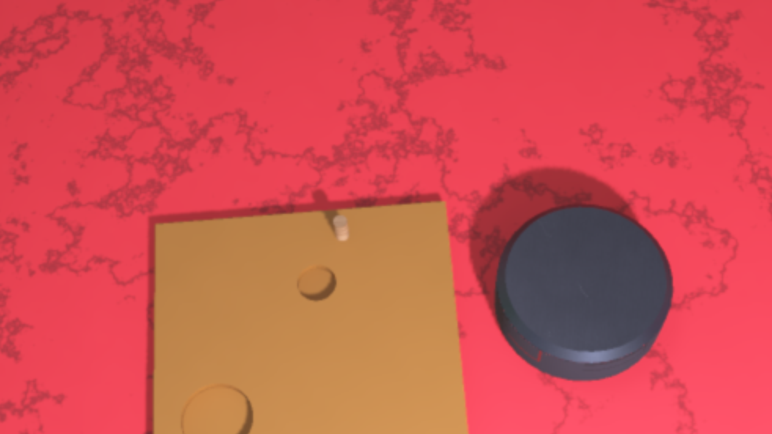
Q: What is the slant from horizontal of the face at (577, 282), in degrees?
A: 0
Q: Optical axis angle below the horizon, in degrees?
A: 63
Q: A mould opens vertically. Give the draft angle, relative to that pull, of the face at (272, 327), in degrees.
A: 90
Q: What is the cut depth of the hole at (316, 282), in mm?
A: 6
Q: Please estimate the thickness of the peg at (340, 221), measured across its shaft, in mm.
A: 7
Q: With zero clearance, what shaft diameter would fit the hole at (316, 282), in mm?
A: 20
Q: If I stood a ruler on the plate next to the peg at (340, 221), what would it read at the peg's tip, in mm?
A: 16
